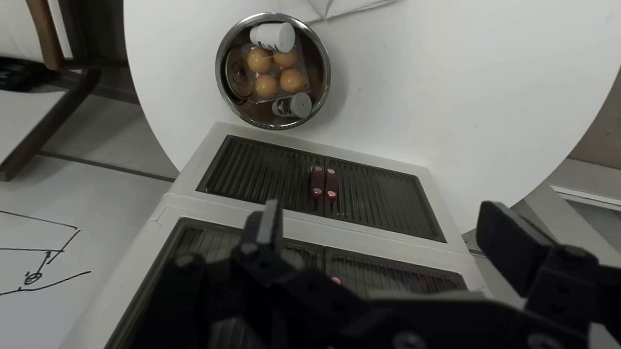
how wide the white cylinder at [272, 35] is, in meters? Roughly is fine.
The white cylinder at [272, 35]: about 0.04 meters.

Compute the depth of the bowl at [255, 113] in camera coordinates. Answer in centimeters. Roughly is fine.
It's 66 centimeters away.

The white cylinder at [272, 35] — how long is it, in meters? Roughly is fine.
Roughly 0.08 meters at its longest.

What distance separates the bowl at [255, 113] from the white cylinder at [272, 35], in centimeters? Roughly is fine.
Around 15 centimeters, point to point.

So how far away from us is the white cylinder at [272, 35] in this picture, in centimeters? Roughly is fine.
The depth is 56 centimeters.

